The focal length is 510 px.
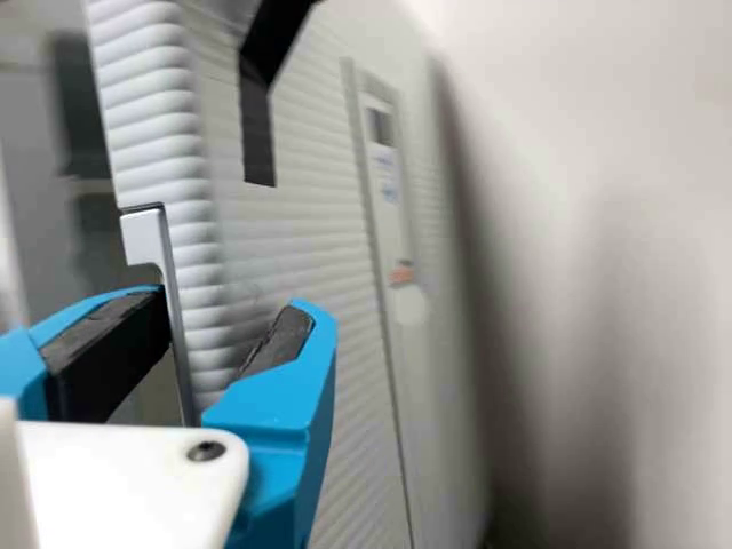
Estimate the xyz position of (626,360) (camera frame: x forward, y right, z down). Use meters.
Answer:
(0.401, 0.201, 0.067)

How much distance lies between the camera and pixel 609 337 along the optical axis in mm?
402

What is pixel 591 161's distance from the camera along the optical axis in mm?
393

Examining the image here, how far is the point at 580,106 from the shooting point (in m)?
0.391

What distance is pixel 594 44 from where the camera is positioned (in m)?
0.386

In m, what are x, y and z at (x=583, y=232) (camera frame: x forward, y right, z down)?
(0.398, 0.168, -0.031)

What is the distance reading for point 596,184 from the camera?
0.394m

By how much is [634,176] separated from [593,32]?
0.366ft

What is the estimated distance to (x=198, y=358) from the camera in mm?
124

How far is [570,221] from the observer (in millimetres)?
399

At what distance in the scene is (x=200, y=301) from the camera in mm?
124

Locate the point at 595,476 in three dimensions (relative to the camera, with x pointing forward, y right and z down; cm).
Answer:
(41.2, 18.3, 16.1)

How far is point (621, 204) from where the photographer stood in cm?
39.2
